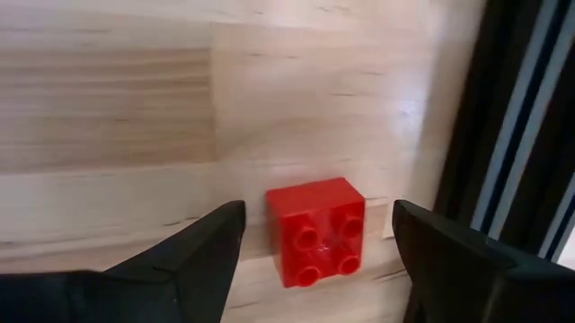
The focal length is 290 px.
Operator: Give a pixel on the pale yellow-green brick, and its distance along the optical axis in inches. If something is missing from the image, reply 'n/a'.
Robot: n/a
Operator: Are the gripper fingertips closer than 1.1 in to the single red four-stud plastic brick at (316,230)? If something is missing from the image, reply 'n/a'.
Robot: yes
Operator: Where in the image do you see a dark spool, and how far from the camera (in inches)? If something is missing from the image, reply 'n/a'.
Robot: n/a
